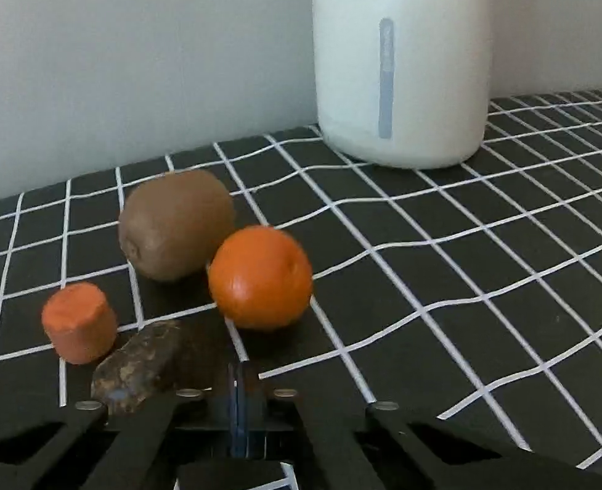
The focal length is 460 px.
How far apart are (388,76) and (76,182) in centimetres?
23.1

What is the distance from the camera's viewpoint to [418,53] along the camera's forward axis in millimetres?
255

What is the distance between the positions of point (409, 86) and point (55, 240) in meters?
0.236

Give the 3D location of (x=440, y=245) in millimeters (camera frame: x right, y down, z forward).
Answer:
(75, 0, 240)

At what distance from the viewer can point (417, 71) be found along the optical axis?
261mm

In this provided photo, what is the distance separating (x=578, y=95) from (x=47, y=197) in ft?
1.854

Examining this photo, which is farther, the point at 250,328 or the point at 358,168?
the point at 358,168

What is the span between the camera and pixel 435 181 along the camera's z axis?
29.5 centimetres

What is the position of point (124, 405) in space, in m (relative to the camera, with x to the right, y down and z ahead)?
(-0.057, 0.053, 0.138)

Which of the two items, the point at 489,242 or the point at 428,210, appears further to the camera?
the point at 428,210

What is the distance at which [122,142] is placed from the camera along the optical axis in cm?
34.4

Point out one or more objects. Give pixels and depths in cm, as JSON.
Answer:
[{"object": "checked desk", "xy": [512, 267], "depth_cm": 22.4}, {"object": "kiwi", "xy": [176, 224], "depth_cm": 19.3}, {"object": "orange", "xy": [260, 276], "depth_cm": 17.0}]

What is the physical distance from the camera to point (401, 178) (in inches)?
11.69

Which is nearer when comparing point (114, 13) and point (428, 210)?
point (428, 210)

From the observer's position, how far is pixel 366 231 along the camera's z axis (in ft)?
0.805

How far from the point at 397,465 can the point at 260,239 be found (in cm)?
11.6

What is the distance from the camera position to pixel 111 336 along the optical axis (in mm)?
184

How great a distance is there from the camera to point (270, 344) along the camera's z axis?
0.620 ft
